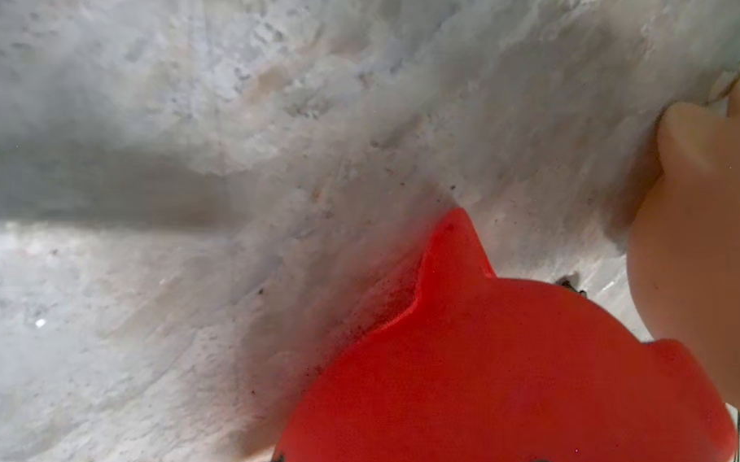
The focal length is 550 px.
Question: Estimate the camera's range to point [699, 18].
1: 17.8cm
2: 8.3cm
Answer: 1

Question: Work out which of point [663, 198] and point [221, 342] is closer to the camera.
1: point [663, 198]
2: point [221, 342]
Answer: 2

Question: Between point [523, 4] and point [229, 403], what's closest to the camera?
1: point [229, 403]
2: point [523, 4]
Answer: 2

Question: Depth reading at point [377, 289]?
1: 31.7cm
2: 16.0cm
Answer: 2

